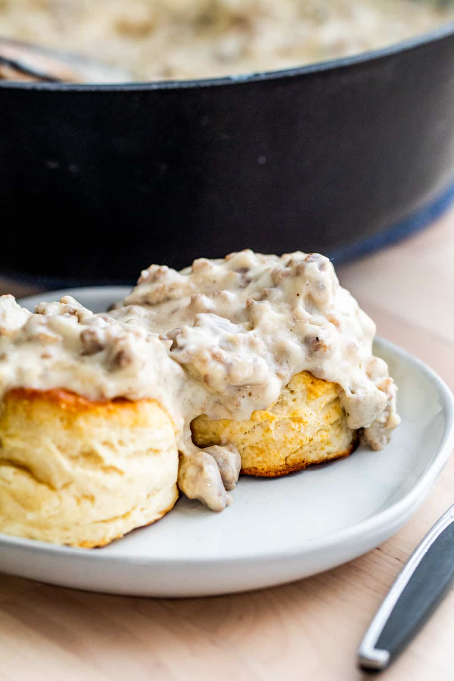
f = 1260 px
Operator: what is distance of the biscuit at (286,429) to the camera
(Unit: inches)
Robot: It's about 18.5 inches away.
